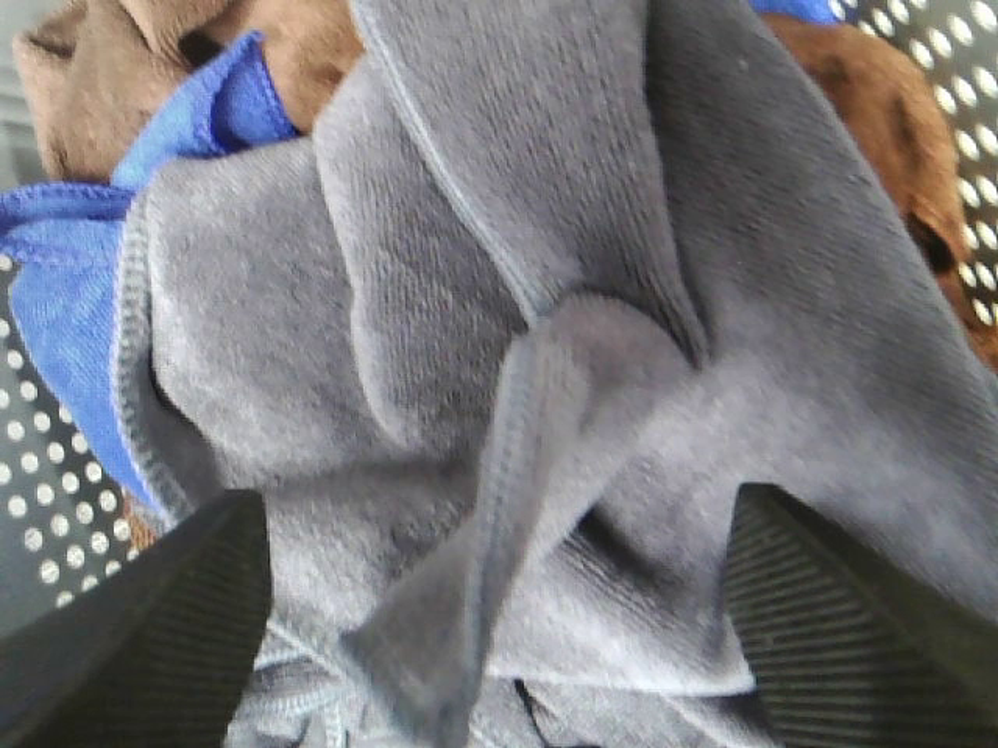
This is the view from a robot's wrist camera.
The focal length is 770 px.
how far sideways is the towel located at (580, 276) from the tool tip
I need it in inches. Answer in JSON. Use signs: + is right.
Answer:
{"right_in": 0.7}
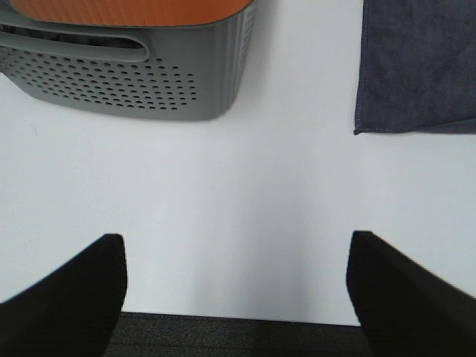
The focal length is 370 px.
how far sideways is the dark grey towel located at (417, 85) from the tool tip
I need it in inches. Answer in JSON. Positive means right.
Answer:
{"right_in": 8.0}
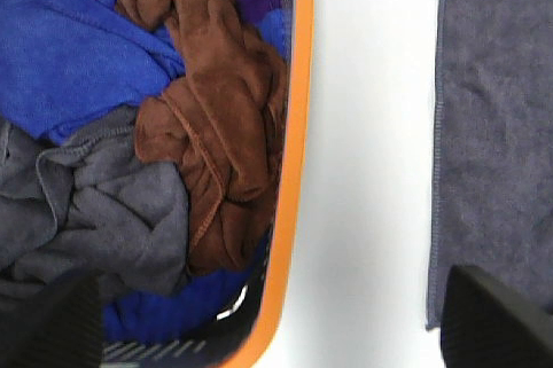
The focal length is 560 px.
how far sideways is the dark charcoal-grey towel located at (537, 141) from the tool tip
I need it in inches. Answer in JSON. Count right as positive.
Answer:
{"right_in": 8.9}
